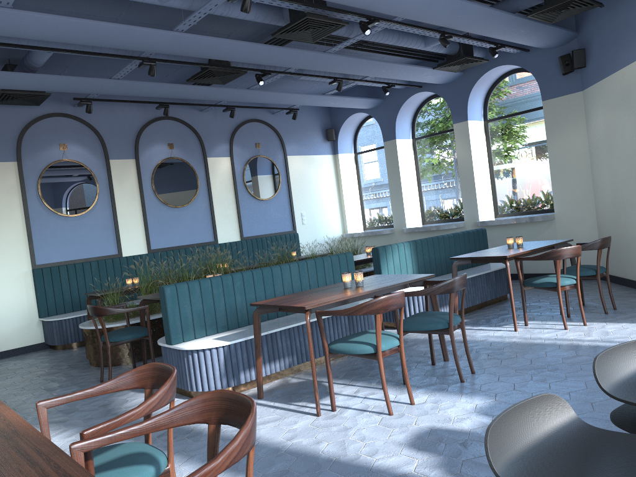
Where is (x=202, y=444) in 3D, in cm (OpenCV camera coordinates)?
(-74, 132, 353)

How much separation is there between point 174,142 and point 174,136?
0.33 ft

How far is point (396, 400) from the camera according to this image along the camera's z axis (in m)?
3.88

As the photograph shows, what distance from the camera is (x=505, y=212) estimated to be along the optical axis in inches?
370

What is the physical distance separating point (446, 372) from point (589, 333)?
62.5 inches

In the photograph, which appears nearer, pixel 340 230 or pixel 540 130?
pixel 540 130

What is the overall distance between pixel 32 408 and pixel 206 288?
1875 mm

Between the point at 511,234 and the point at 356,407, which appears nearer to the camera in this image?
the point at 356,407

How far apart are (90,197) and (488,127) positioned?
21.6 feet

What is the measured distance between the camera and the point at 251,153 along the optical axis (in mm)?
10320

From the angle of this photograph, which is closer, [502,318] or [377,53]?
[502,318]

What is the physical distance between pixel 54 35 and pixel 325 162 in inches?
269

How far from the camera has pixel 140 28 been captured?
5511mm

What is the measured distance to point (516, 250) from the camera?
5853mm

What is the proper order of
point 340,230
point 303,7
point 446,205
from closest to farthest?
1. point 303,7
2. point 446,205
3. point 340,230

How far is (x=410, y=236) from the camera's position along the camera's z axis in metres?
10.4

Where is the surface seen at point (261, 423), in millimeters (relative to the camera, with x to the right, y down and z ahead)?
(-388, 1267, 3764)

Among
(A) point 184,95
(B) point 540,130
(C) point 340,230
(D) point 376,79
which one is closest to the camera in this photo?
(A) point 184,95

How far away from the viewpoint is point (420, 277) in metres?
4.57

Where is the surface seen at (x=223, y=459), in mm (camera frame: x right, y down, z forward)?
(-258, 603, 1500)

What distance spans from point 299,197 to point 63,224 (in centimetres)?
450

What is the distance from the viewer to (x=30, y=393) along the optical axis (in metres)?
5.40

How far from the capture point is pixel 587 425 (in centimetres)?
131
